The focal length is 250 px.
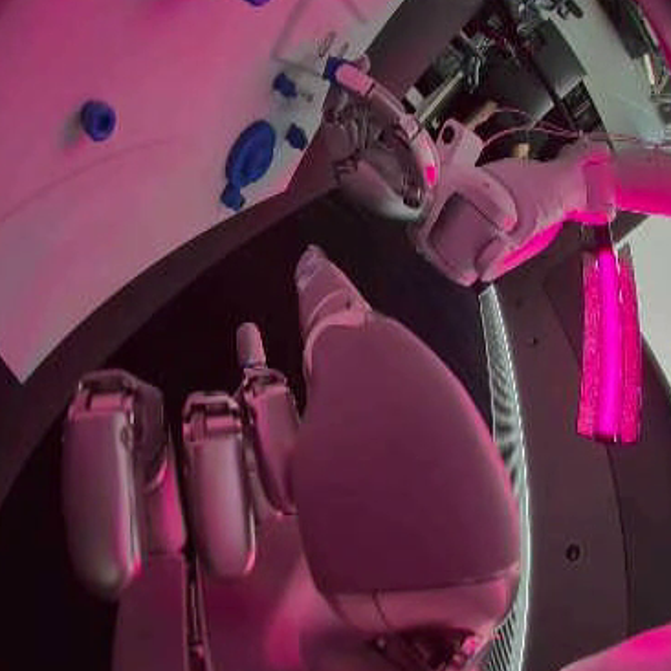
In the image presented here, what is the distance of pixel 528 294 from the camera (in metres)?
1.76

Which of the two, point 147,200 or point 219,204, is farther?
point 219,204

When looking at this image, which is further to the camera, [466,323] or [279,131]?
[466,323]

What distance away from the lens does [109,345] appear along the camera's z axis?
0.19m

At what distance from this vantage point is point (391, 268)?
1.46 metres

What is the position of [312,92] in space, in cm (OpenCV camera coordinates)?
(-2.2, -22.0, 23.2)

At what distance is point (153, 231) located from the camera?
16.7 cm

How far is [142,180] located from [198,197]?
0.08m

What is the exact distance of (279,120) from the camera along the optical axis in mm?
224

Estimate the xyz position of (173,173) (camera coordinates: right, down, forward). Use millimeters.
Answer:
(-117, -100, 147)

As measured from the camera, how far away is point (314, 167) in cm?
44.9

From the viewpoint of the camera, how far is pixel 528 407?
1277mm

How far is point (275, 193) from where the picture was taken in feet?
1.17

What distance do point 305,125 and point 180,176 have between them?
0.616 ft

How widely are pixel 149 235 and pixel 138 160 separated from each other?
0.224 ft

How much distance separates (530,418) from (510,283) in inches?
47.68

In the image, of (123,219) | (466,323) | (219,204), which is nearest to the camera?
(123,219)

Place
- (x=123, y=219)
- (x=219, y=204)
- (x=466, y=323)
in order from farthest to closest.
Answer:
(x=466, y=323)
(x=219, y=204)
(x=123, y=219)

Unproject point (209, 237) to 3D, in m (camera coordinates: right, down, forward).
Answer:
(-0.161, -0.106, 0.290)

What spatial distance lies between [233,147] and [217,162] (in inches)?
0.72

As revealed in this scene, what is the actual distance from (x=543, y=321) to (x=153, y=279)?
2186mm

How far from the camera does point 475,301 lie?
2.21m
